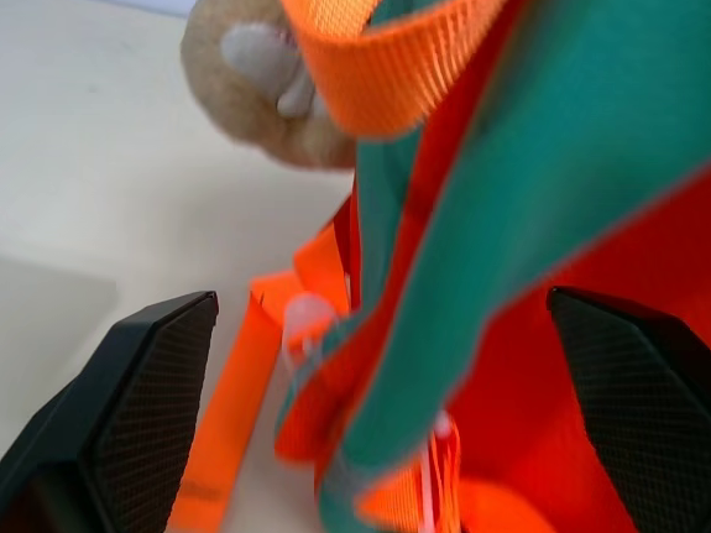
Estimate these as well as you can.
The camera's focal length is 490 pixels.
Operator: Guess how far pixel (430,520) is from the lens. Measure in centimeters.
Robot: 13.8 centimeters
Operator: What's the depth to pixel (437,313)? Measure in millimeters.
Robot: 91 millimeters
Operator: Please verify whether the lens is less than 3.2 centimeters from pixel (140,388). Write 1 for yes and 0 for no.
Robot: 0
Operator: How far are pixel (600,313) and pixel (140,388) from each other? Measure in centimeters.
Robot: 7.5 centimeters
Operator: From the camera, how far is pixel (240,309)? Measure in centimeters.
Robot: 28.4 centimeters
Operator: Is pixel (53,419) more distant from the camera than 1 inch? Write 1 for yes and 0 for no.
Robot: 1
